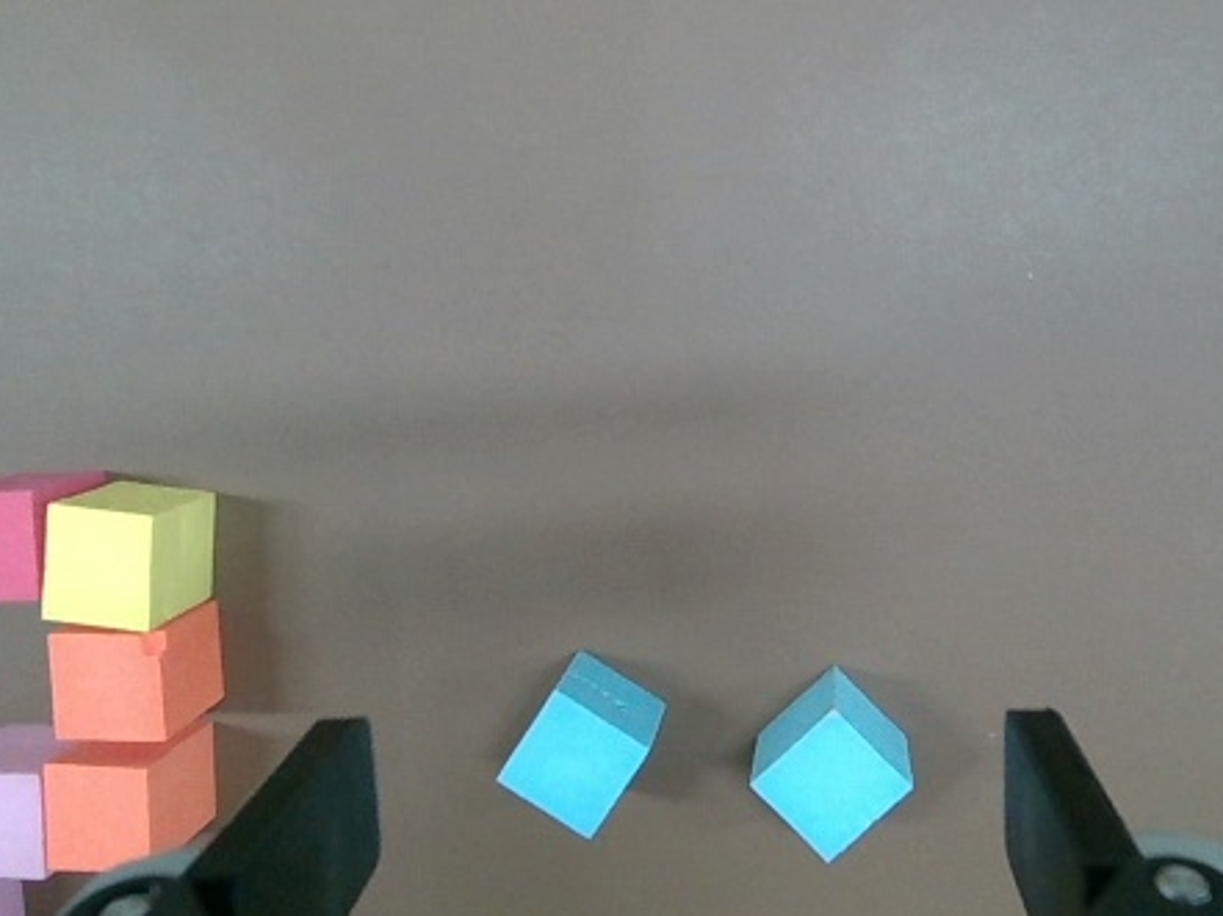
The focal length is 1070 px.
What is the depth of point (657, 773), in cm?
61.2
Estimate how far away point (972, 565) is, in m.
0.592
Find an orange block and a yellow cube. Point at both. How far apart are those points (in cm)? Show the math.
Orange block: at (123, 684), depth ≈ 56.3 cm
Yellow cube: at (128, 546), depth ≈ 55.6 cm
Offset in the image plane ≈ 7.5 cm
Depth offset = 56.3 - 55.6 = 0.7 cm
Distance = √(offset in the image plane² + depth offset²) = √(7.5² + 0.7²) = 7.5 cm
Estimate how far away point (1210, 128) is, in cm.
56.7
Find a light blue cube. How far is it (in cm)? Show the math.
Position in the image: (582, 748)
Edges: (545, 809), (626, 681)
Size in the image = √((626 - 545)² + (809 - 681)²) = 151 px
True size ≈ 7.7 cm
Depth = focal length × true size / size in the image = 1070 × 7.7 / 151 = 54.6 cm
